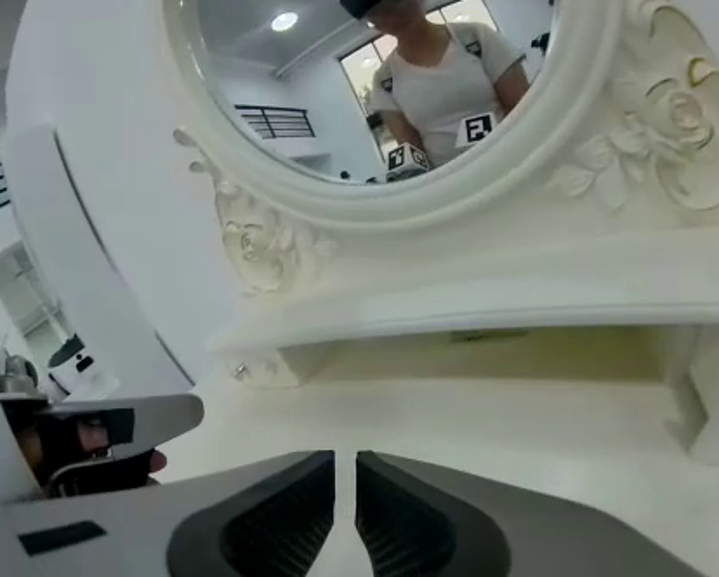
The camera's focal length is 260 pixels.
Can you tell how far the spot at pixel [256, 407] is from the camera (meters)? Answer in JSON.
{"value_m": 0.321}

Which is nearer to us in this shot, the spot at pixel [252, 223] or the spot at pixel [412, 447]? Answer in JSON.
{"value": "spot at pixel [412, 447]"}

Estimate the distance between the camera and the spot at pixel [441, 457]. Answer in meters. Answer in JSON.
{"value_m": 0.171}

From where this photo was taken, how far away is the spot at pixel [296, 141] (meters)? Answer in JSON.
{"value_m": 5.049}

